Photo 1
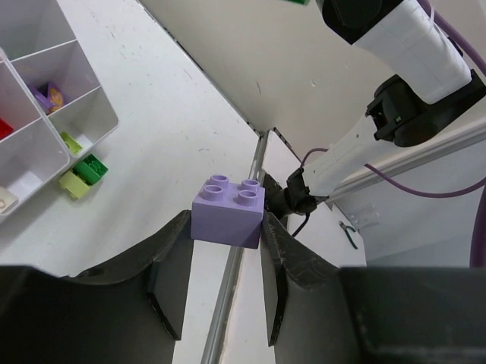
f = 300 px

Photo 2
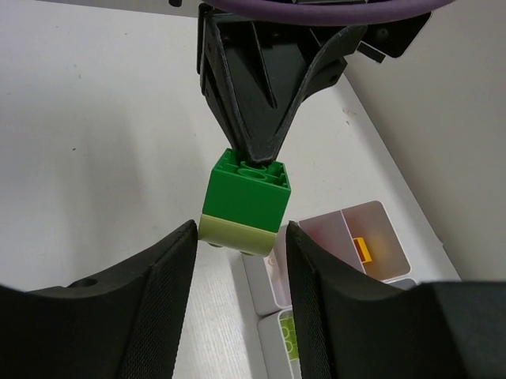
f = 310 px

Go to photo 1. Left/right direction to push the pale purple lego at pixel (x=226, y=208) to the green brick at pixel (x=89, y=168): left.
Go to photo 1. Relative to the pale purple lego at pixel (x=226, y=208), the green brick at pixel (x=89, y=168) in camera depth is farther.
